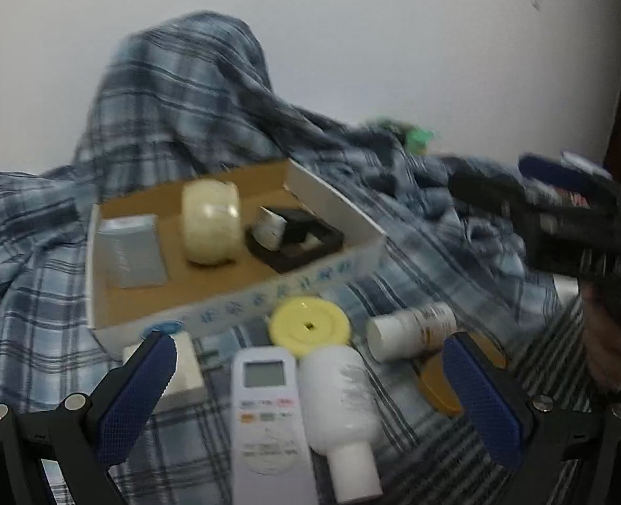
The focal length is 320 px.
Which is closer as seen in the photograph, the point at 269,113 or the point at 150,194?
the point at 150,194

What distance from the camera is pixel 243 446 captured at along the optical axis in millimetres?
142

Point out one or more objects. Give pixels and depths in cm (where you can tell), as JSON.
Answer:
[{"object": "white block", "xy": [184, 368]}, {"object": "small white labelled bottle", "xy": [410, 329], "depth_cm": 19.9}, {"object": "yellow disc", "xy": [311, 324], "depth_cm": 23.0}, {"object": "shallow cardboard box", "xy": [227, 300], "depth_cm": 21.0}, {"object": "white remote control", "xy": [270, 452], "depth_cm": 14.1}, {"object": "grey pack", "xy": [132, 257], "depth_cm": 23.2}]

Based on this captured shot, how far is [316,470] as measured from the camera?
14.8 cm

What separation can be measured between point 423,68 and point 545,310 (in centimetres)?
59.8

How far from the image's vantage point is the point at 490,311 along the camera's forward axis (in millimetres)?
239

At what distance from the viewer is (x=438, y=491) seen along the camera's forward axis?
0.423ft

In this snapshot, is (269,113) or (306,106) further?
(306,106)

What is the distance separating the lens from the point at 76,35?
273 millimetres

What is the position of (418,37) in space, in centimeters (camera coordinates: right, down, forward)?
(23.5, -46.5, 55.3)

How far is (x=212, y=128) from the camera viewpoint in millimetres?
319

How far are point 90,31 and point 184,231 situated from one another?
1.154 feet

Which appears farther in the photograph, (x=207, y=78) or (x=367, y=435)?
(x=207, y=78)

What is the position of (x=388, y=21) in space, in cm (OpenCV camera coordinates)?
(15.7, -45.6, 50.2)

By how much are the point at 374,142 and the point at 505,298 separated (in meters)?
0.26

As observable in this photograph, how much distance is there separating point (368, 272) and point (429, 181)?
0.19 metres

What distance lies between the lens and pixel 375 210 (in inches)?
14.47

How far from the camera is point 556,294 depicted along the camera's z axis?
249mm
